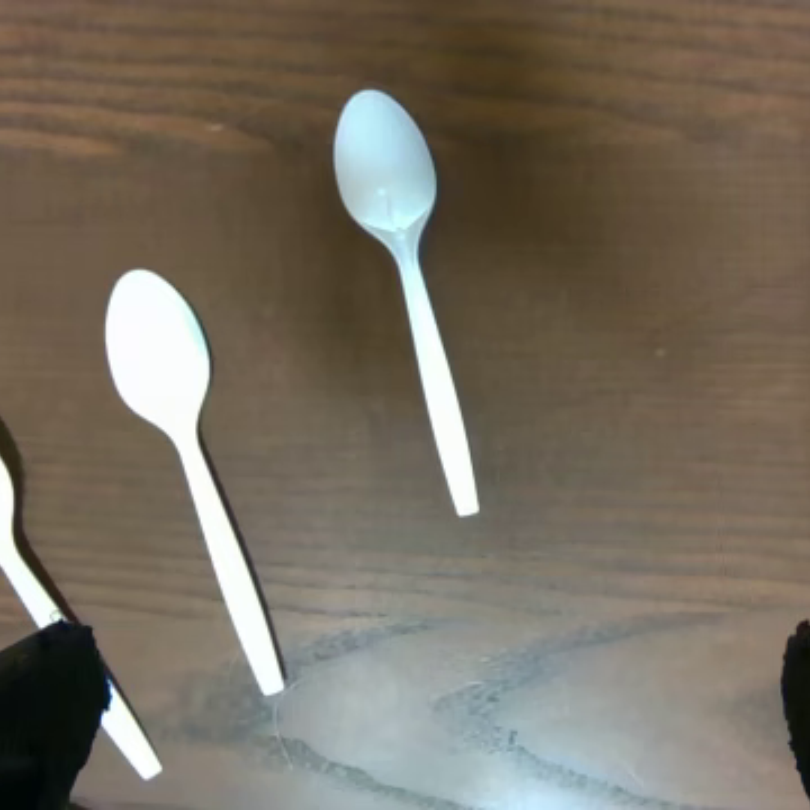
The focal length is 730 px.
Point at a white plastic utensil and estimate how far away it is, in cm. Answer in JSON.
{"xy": [379, 147], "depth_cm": 28.1}
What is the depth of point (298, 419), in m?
0.279
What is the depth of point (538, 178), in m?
0.282
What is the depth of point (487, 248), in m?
0.281
